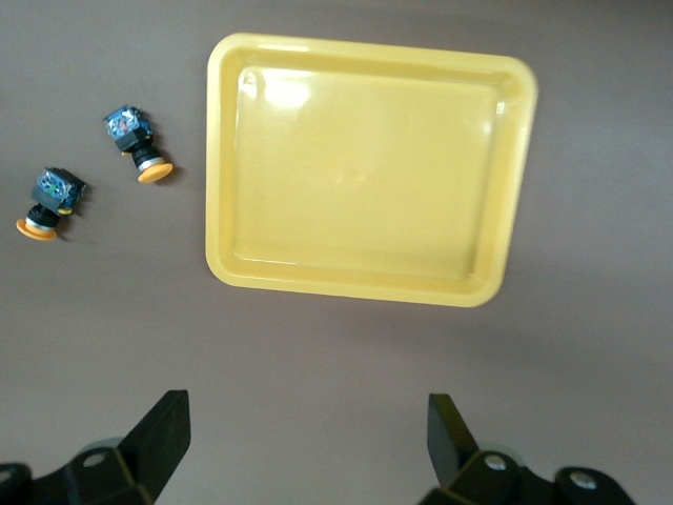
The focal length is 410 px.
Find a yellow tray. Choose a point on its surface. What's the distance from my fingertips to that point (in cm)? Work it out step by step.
Where the fingertips would meet: at (312, 402), depth ~ 16.4 cm
Yellow tray: at (369, 289), depth ~ 46.9 cm
Ahead = object depth - fingertip depth = 46.9 - 16.4 = 30.5 cm
Right of the fingertips ~ 4.6 cm
Down from the fingertips ~ -1.9 cm
Straight-line distance = sqrt(ahead**2 + right**2 + down**2) = sqrt(30.5**2 + 4.6**2 + (-1.9)**2) = 30.9 cm
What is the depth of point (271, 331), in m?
0.506
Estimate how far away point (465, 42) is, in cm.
42.4
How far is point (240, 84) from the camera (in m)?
0.439
